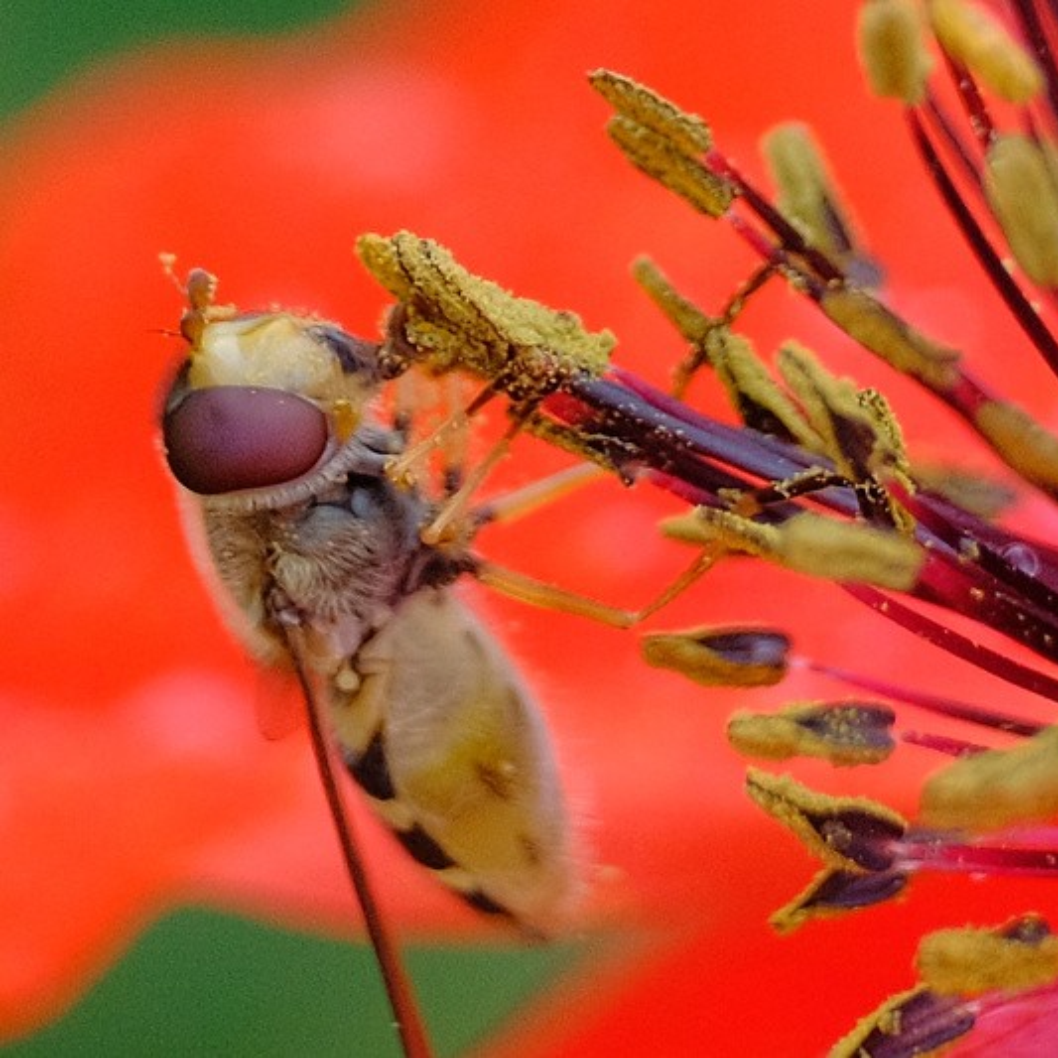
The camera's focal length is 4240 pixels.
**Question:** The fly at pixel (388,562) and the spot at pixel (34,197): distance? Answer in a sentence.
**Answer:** I'd say 0.8 inches.

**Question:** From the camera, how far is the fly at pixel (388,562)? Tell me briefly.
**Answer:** 2.4 inches or so.

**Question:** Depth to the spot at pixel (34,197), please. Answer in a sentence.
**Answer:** Its depth is about 3.0 inches.

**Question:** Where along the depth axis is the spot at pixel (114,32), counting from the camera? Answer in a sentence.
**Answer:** The spot at pixel (114,32) sits about 3.0 inches away.

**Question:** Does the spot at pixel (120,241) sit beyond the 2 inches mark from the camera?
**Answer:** Yes

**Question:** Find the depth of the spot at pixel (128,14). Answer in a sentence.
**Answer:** I'd estimate 3.0 inches.

